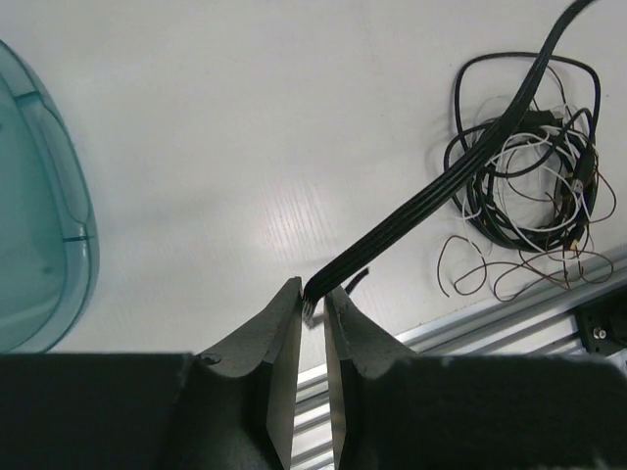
(1) I'd like the distance from the camera to the point at (x=308, y=206). (Unit: inches)
Solution: Somewhere near 15.1 inches.
(2) Determine whether the point at (x=119, y=373) is located at a distance greater than 0.6 inches from the camera. Answer yes or no.
Solution: Yes
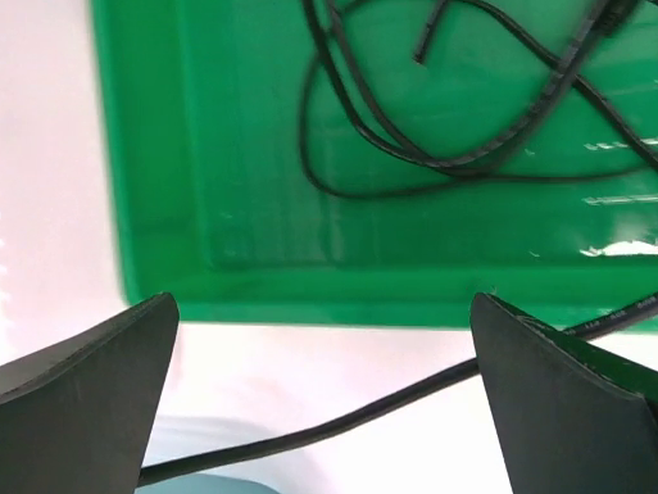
(3) I'd like the distance from the camera to the point at (x=543, y=429). (Unit: inches)
Solution: Somewhere near 4.0 inches.
(4) Determine whether the point at (x=291, y=87) is located at a distance greater than 7 inches from the camera. Answer yes or no.
Solution: Yes
